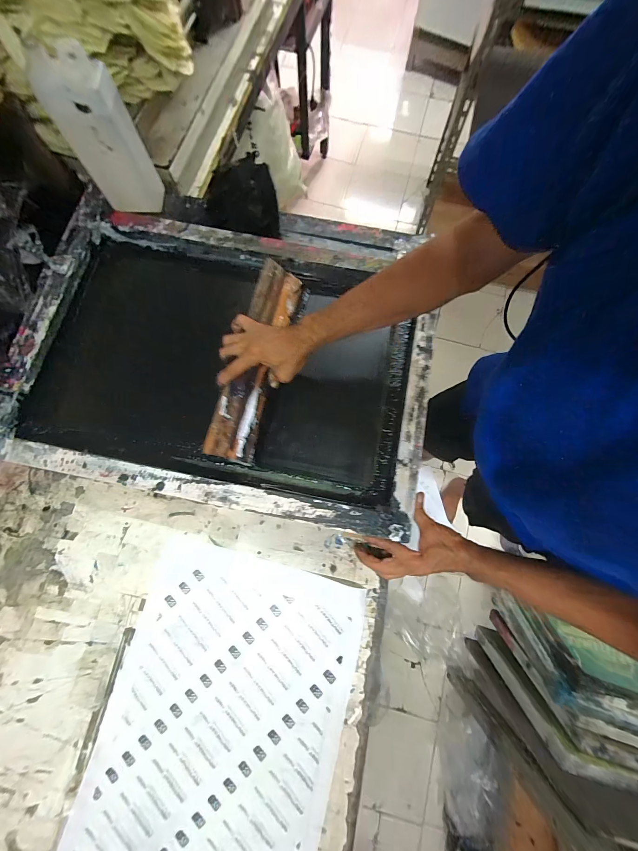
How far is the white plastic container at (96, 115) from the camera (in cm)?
50.2
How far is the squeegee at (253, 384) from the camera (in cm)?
49.1
